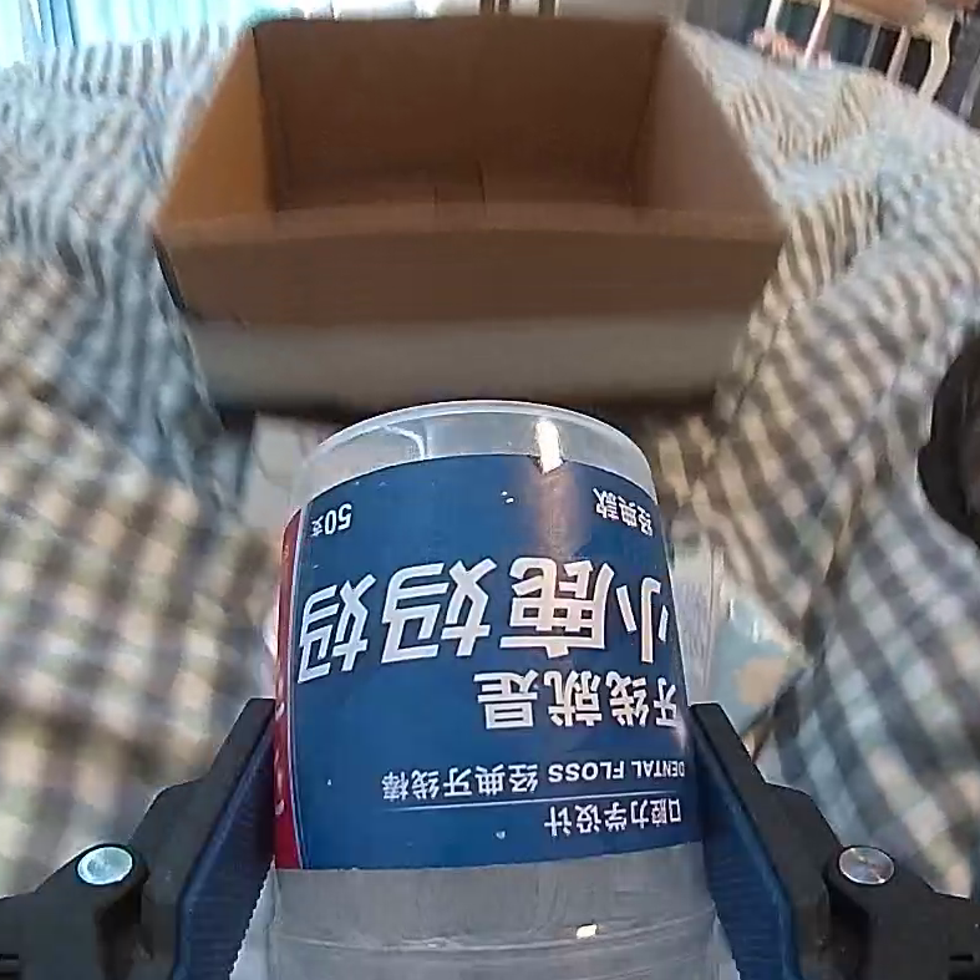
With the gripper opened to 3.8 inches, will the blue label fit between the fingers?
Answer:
yes
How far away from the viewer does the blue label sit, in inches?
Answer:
3.4
